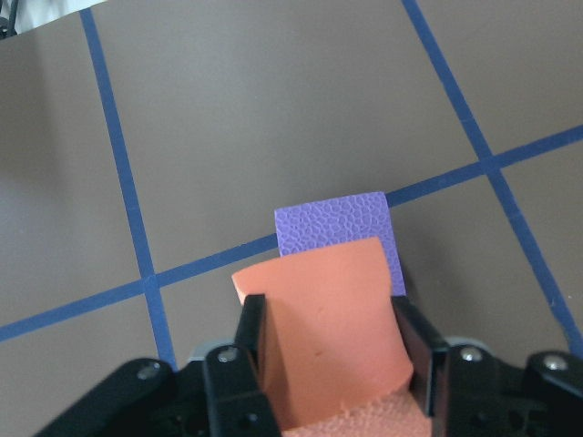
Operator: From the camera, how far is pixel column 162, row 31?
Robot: 13.3 inches.
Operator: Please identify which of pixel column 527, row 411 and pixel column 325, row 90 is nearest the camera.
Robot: Pixel column 527, row 411.
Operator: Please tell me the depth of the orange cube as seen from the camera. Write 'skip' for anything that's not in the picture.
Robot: 5.5 inches.
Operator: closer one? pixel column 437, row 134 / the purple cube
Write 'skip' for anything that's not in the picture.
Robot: The purple cube.
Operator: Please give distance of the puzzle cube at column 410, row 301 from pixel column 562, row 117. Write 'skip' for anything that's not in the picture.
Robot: skip
